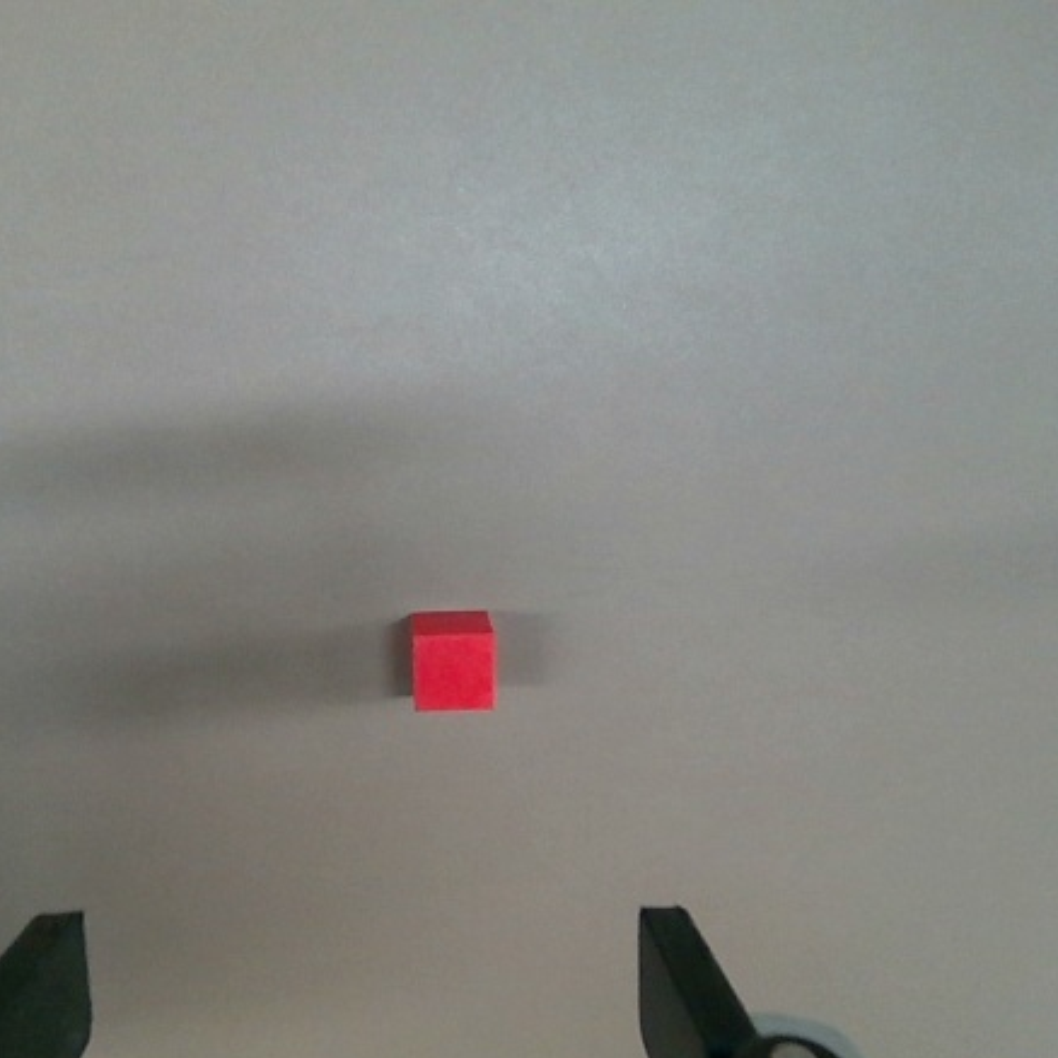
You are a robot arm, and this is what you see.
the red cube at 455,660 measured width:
4 cm.
